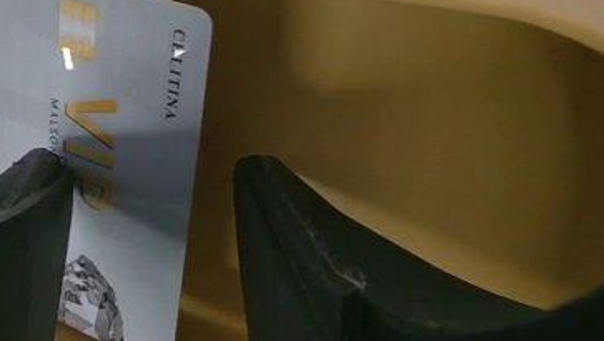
- Determine whether the point at x=190, y=182 is located at a distance greater than 8cm from the camera.
- Yes.
- The point at x=361, y=300 is less than 20cm from camera, true?
- Yes.
- 6cm — is the point at x=396, y=9 closer than that to the camera?
- No.
- what is distance between the point at x=72, y=207 and the point at x=513, y=293
Give it in centimetres. A rough figure will do. Tell me briefly.
- About 9cm, straight-line.
